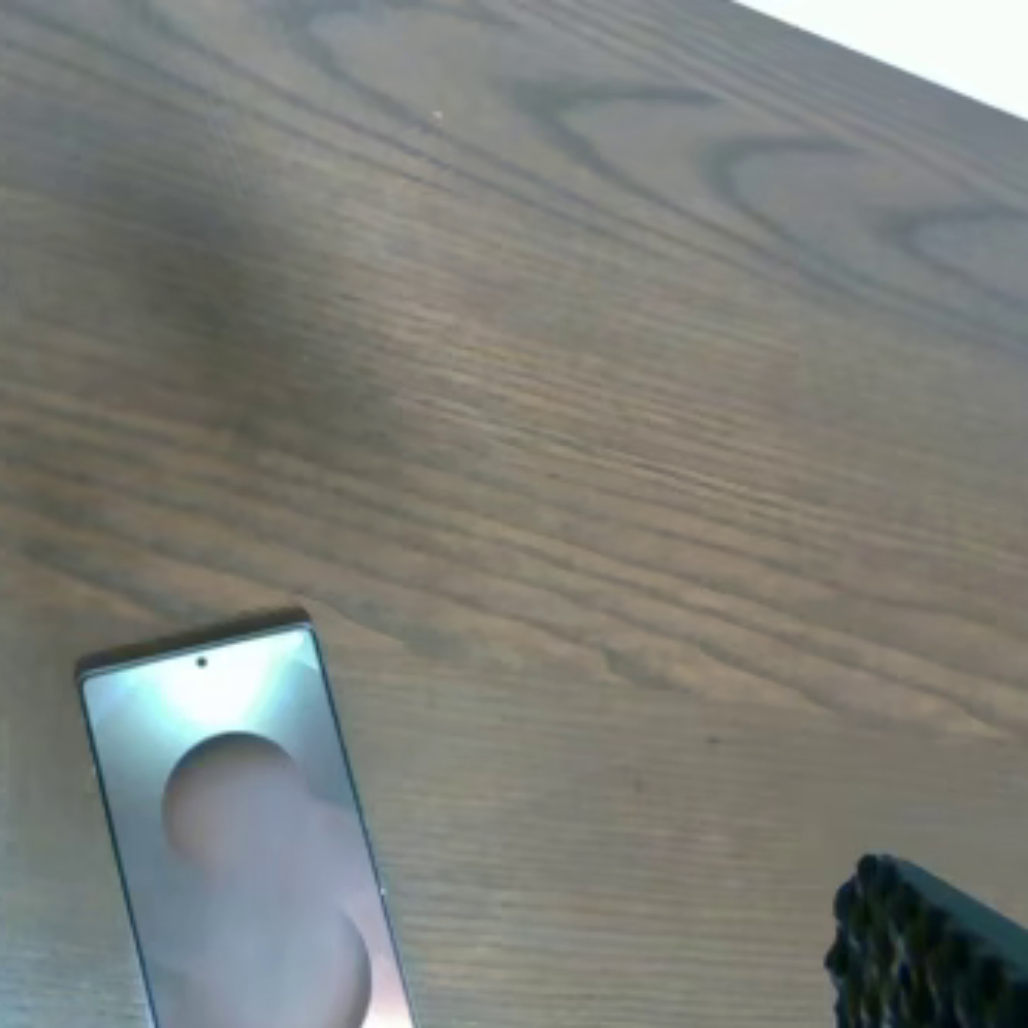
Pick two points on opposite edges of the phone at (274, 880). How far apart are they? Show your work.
Real span ≈ 7.5 cm
Opposite edges: (130, 915), (371, 857)
Span in pixels = √((371 − 130)² + (915 − 857)²) = 248 px
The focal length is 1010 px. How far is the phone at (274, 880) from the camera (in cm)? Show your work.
Depth = focal length × real span ÷ span in pixels = 1010 × 7.5 ÷ 248 = 30.5 cm
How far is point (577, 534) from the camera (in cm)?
38.8
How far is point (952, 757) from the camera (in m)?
0.427
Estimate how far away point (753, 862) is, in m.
0.380
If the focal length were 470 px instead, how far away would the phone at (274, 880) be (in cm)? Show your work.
Depth = focal length × real span ÷ span in pixels = 470 × 7.5 ÷ 248 = 14.2 cm
